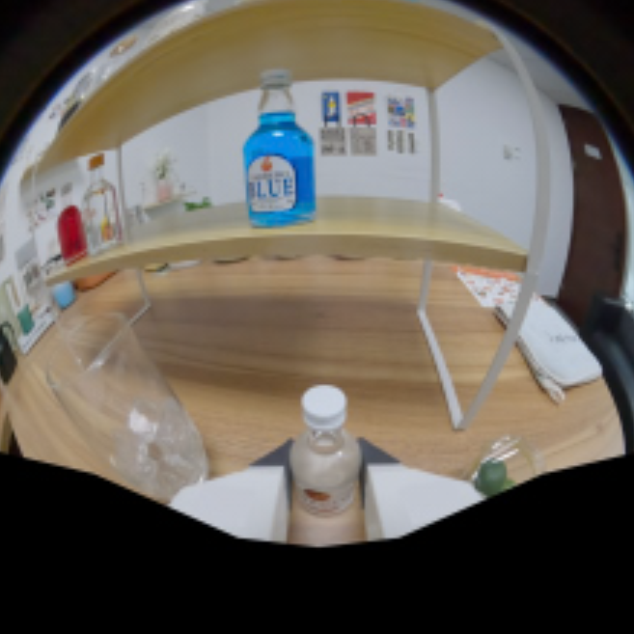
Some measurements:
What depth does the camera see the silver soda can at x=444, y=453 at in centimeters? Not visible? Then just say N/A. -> N/A
Distance of the orange-marked label at x=325, y=496 relative to the spot at pixel x=499, y=209 in centimeters? Not visible? Then just say N/A. -> 231.3 centimeters.
Compute the depth of the spot at pixel x=250, y=395 in camera coordinates. Report lengths in centimeters. -> 23.3 centimeters.
The blue label at x=273, y=186: more than 20 centimeters from the lens or not? Not visible? Then just say N/A. -> No.
Out of the white-legged pale wooden shelf at x=343, y=233 and the spot at pixel x=499, y=432, which one is the farther away? Not visible? Then just say N/A. -> The spot at pixel x=499, y=432.
please estimate depth for the light wooden tabletop at x=299, y=334
Report lengths in centimeters. Not visible? Then just say N/A. -> 31.6 centimeters.
